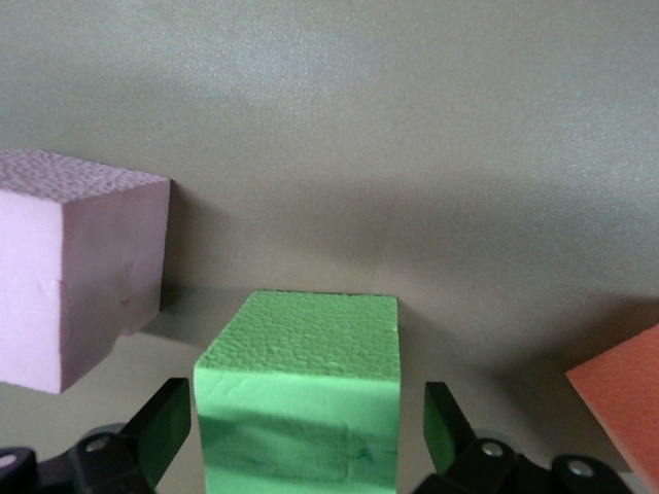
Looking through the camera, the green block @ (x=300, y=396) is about 4.5 inches away.
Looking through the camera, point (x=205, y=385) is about 4.6 inches away.
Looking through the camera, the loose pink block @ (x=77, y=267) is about 4.6 inches away.
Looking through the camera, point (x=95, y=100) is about 6.1 inches away.
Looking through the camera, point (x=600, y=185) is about 5.7 inches away.
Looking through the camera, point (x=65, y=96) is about 6.1 inches away.
